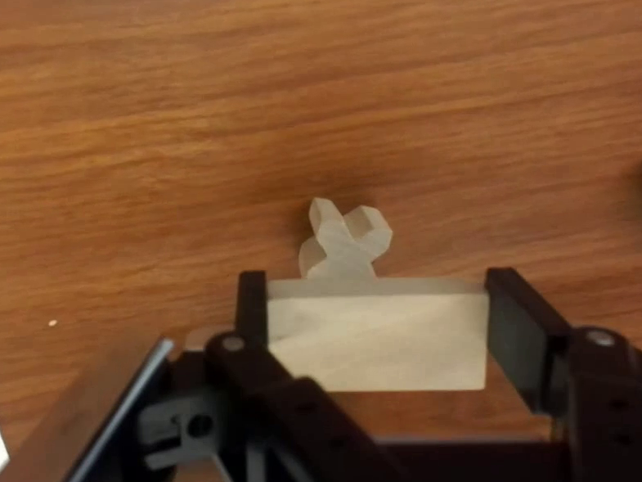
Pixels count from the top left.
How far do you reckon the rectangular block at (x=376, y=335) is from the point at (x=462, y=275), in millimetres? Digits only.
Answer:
74
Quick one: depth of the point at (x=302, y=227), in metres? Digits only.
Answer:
0.22
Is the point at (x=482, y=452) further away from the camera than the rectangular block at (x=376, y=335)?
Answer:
No
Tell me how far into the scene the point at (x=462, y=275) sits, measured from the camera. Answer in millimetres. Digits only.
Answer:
233
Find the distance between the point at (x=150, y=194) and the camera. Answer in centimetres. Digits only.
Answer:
21
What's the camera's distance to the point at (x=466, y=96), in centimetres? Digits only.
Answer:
21
